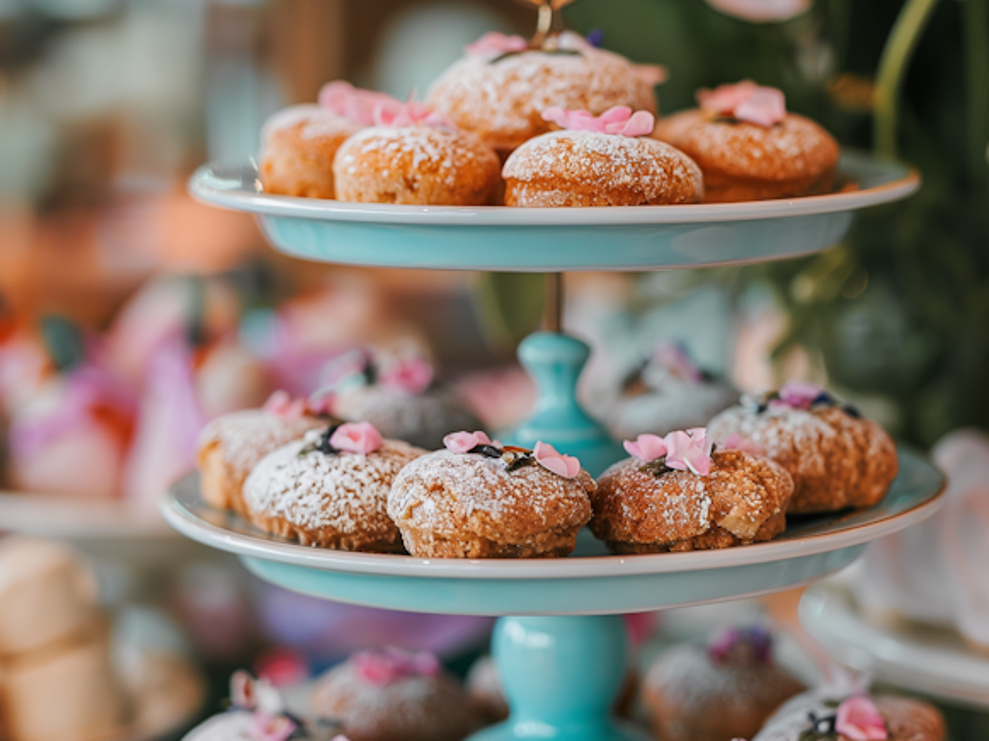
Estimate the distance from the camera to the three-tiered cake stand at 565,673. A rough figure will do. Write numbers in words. Seven hundred seventy-seven millimetres.
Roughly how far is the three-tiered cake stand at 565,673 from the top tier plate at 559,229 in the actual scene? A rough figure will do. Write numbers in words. One hundred seventy-one millimetres.
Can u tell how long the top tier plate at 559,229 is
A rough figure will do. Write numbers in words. Two hundred six millimetres.
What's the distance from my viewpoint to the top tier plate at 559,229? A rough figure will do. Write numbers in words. Six hundred seventy-three millimetres.
